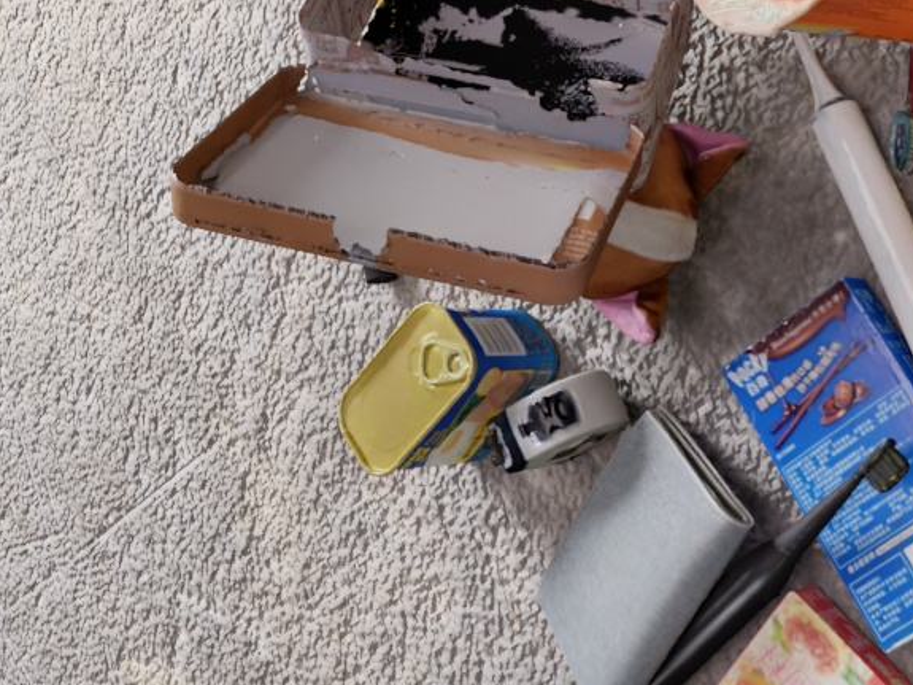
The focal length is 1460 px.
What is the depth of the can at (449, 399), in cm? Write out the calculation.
Edges: (519, 309), (365, 469)
Physical size ≈ 12.5 cm
Size in pixels = √((519 - 365)² + (469 - 309)²) = 222 px
Depth = focal length · physical size / size in pixels = 1460 · 12.5 / 222 = 82.2 cm
